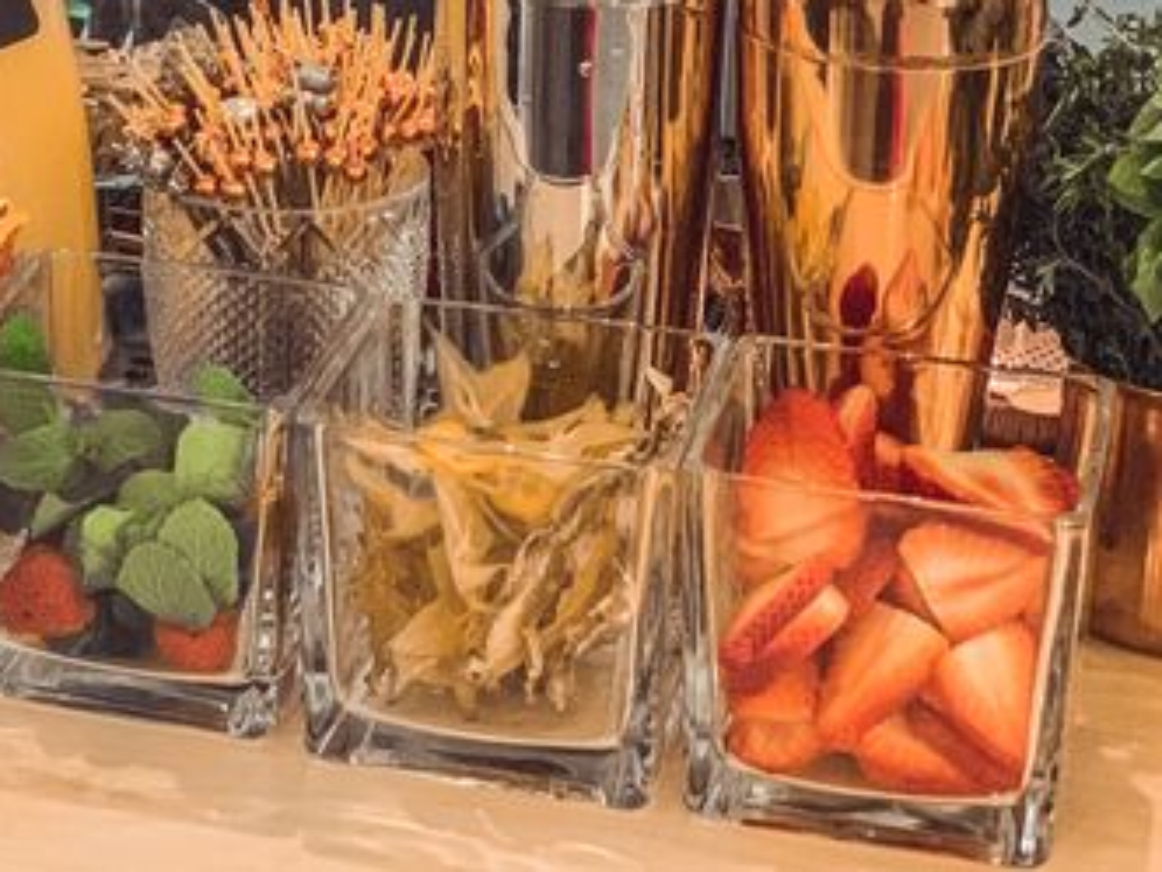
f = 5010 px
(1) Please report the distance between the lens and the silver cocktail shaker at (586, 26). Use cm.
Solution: 147.7 centimeters
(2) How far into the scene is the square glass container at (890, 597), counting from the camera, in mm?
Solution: 1375 millimeters
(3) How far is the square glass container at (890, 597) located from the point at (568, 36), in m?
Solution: 0.198 meters
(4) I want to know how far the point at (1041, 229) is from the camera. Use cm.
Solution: 149.1 centimeters
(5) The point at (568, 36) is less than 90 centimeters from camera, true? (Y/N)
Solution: N
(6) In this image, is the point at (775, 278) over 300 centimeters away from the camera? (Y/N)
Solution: N
